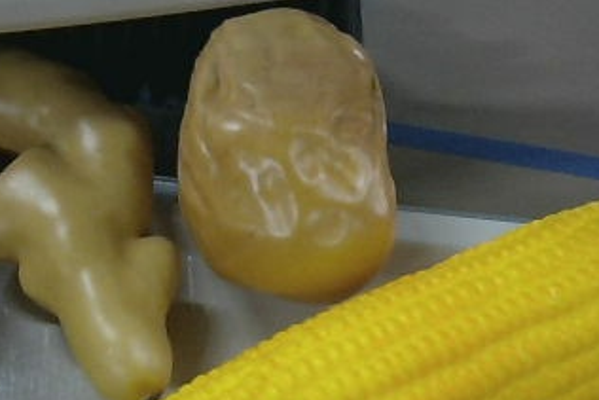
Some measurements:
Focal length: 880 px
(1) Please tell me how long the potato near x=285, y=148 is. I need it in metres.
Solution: 0.071
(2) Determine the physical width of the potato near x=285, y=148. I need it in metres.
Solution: 0.050
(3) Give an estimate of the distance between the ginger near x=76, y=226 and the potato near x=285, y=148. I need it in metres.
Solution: 0.056
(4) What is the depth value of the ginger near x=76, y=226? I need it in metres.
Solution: 0.218
